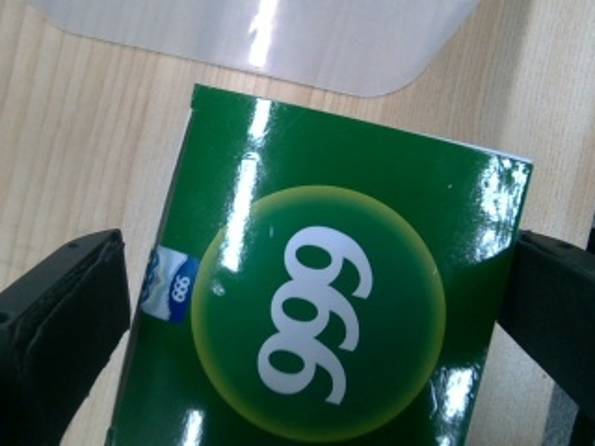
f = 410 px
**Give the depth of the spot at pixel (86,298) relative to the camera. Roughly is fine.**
7 cm

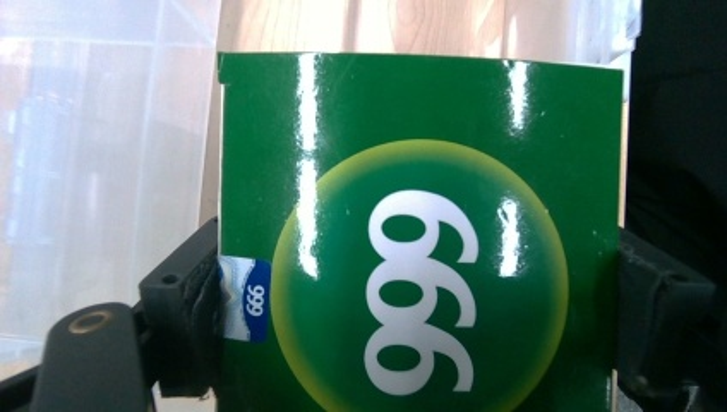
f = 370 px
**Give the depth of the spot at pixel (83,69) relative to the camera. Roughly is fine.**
24 cm

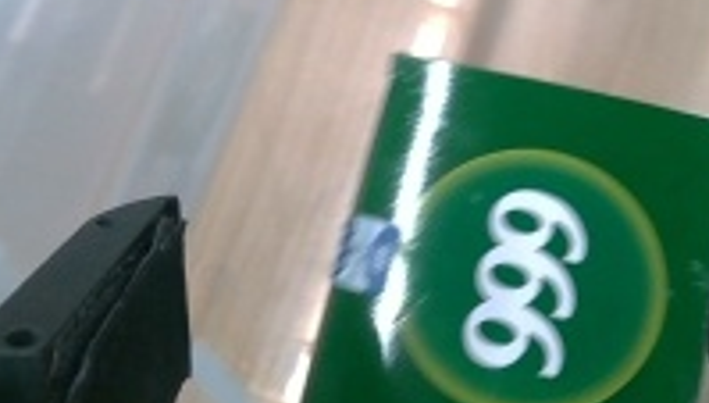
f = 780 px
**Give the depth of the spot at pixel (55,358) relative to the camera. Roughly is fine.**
7 cm

